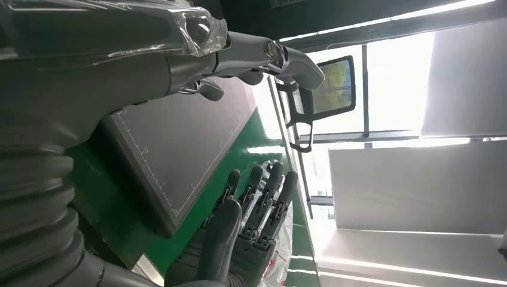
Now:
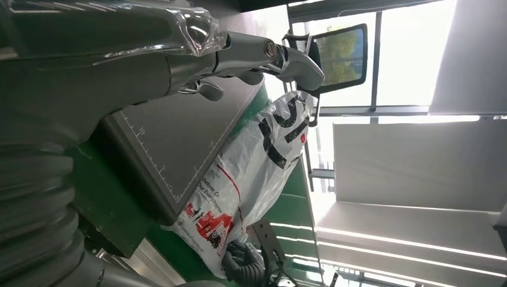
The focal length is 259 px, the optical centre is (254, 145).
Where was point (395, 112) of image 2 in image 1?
[388, 137]
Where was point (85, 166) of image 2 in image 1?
[95, 181]
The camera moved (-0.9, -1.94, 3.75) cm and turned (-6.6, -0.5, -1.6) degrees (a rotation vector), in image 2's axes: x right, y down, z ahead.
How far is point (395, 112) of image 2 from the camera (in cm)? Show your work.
Match in image 1: (388, 137)
Lens distortion: small
Without the rotation = (388, 137) rotated by (6.6, 0.5, 1.6) degrees = (393, 111)
Parallax in x = 393 - 395 = -2 px, too small to triangulate
Estimated depth: about 326.4 cm
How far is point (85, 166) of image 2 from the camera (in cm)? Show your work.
Match in image 1: (95, 181)
Lens distortion: small
Without the rotation = (95, 181) rotated by (6.6, 0.5, 1.6) degrees = (99, 146)
Parallax in y = 146 - 166 = -20 px
Pixels from centre = 146 - 145 = 1 px
Depth = (focal length * move down - pixels from centre * move ahead) / parallax = (259 * (-1.94) - 1 * 3.75) / (-20) = (-502.46 - 3.75) / (-20) = -506.21 / (-20) = 25.3 cm
